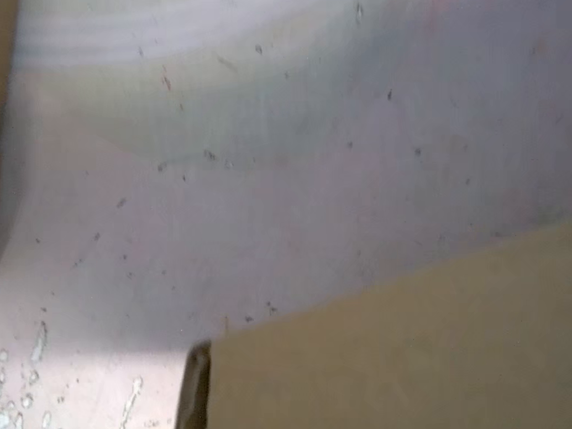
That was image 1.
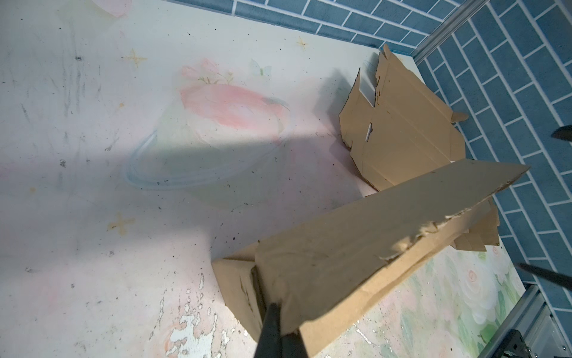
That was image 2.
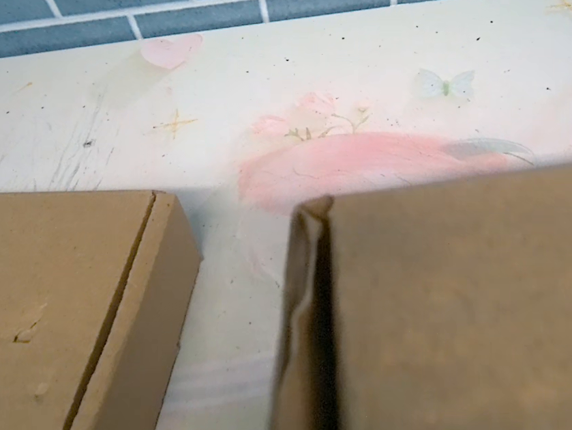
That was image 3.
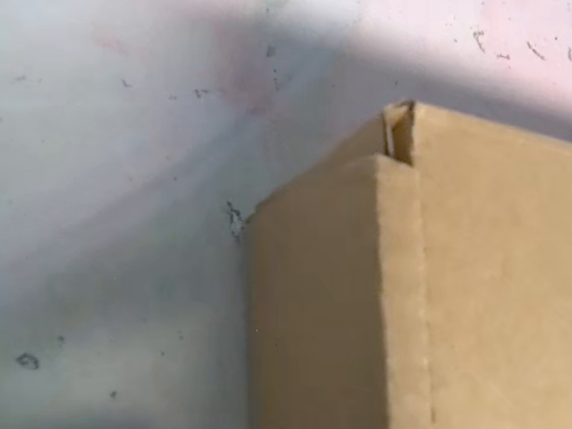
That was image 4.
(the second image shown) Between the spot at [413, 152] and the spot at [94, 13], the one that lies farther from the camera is the spot at [413, 152].
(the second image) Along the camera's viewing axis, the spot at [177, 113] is 28.4 centimeters out.
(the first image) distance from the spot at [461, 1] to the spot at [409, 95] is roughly 4.7 centimeters
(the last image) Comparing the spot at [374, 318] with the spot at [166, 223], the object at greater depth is the spot at [166, 223].
